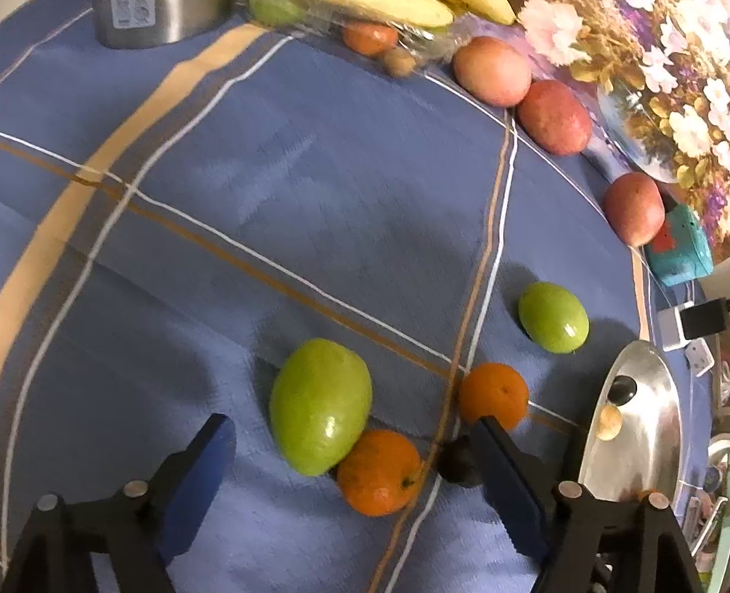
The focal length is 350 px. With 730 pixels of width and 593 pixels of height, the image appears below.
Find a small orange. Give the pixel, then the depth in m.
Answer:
[381, 472], 0.118 m

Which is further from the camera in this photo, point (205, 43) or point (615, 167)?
point (615, 167)

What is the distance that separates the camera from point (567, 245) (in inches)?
9.49

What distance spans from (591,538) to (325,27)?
0.321 meters

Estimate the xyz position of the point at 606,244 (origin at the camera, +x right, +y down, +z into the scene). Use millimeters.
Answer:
(235, -55, 272)

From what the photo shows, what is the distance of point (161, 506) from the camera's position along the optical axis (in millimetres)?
55

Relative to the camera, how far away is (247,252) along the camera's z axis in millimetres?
151

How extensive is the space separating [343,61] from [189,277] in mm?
197

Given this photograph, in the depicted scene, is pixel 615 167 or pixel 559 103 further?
pixel 615 167

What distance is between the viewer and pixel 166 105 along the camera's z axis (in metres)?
0.157

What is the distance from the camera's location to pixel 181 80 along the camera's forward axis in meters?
0.165

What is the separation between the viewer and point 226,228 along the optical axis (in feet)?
0.494

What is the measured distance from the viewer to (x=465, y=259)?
195mm

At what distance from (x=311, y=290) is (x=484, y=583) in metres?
0.196

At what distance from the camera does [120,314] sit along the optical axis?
122 mm

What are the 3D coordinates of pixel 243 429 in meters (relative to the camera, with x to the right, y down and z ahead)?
(-0.050, 0.055, 0.128)

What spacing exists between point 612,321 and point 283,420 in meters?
0.273

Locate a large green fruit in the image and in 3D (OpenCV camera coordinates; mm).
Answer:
(320, 413), at (-15, 41, 113)
